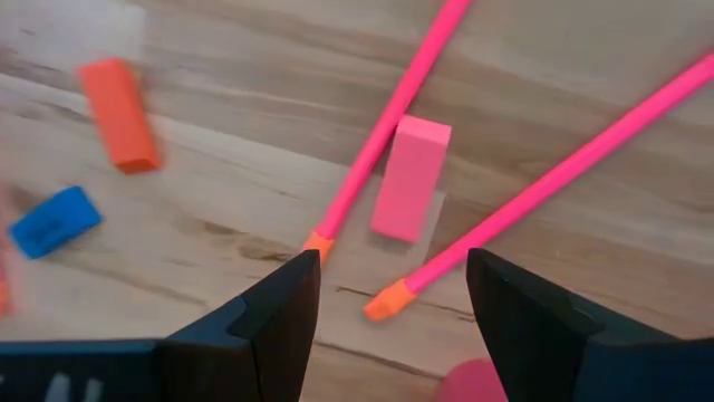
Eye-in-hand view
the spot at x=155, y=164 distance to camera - 0.168 m
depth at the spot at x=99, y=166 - 0.175 m
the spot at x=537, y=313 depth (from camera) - 0.071 m
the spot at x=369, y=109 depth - 0.148 m
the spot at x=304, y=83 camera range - 0.149 m
